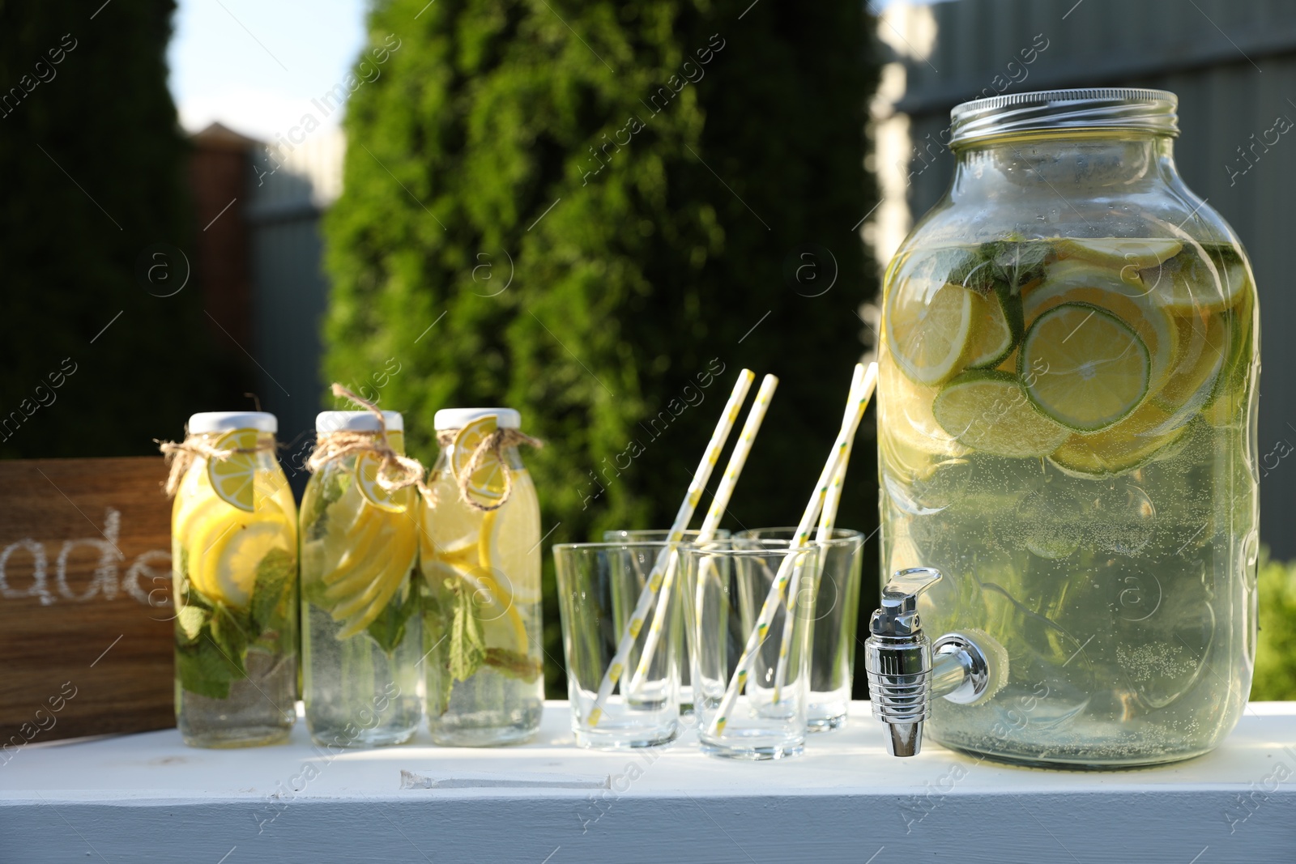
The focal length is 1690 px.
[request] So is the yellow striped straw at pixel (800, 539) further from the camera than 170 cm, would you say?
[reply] no
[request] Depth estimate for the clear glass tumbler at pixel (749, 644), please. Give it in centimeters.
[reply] 82 cm
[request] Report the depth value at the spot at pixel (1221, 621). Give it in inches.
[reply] 31 in
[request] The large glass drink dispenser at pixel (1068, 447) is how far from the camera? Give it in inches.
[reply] 30 in
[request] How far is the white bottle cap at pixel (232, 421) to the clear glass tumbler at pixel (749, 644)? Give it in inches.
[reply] 11 in
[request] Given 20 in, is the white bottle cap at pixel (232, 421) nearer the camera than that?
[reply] no
